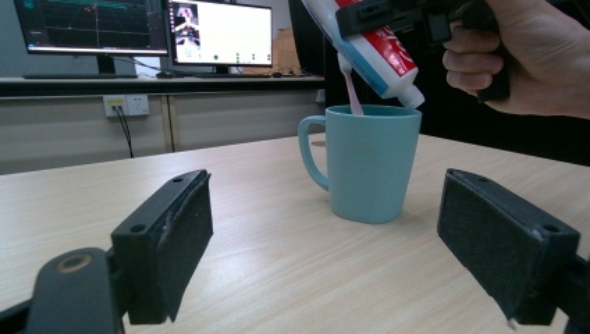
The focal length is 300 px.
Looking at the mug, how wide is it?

11.0 centimetres.

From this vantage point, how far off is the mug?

25.0 centimetres.

